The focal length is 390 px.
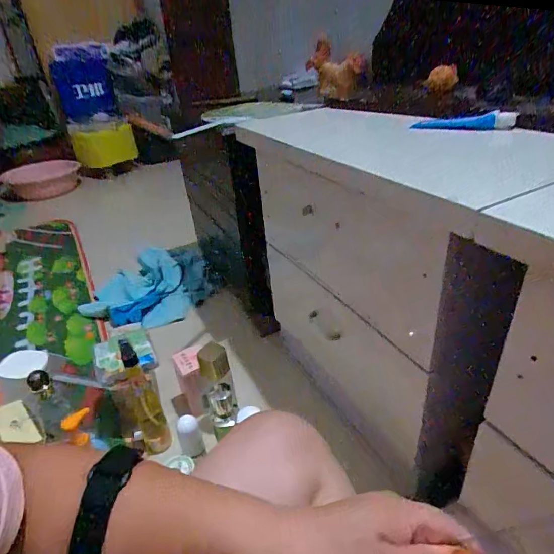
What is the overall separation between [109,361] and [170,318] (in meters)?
0.345

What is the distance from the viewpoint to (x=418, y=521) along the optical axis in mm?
239

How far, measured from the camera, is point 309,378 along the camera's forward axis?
0.861 meters

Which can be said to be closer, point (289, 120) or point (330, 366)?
point (289, 120)

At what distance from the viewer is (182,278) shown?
3.564ft

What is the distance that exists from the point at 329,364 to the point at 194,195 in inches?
19.10

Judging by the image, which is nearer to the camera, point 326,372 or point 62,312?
point 326,372

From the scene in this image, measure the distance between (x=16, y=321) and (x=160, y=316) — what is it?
0.374 m

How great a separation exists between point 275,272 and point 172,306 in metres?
0.315

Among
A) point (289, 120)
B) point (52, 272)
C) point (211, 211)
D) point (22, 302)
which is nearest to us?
point (289, 120)

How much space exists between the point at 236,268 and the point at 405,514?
835 mm

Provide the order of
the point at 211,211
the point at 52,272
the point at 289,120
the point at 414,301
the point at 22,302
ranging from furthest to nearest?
the point at 52,272, the point at 22,302, the point at 211,211, the point at 414,301, the point at 289,120

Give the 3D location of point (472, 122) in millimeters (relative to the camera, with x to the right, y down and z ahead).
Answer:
(238, -189, 480)

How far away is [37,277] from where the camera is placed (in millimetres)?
1230

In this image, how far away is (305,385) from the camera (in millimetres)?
861

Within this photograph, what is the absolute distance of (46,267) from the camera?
4.106ft

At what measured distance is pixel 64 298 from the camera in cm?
110.4

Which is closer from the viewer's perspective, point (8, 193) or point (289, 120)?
point (289, 120)

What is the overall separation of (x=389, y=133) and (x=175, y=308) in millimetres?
667

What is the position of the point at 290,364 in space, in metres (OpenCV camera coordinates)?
(0.030, 0.195, 0.872)

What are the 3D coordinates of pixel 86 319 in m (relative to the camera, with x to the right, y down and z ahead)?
(-0.485, 0.108, 1.003)

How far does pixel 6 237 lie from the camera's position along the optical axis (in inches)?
57.21

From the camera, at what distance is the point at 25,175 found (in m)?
1.639
